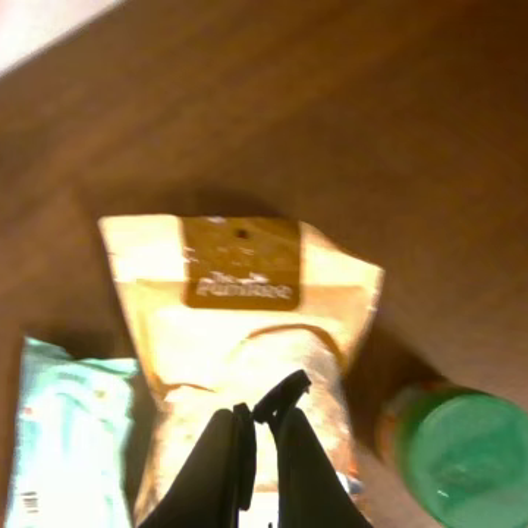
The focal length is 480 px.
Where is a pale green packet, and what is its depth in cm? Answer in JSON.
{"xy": [75, 393], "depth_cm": 28.1}
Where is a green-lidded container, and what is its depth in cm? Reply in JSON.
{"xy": [464, 445], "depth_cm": 21.7}
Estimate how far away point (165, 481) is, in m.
0.270
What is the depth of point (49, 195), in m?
0.346
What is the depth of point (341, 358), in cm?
29.0
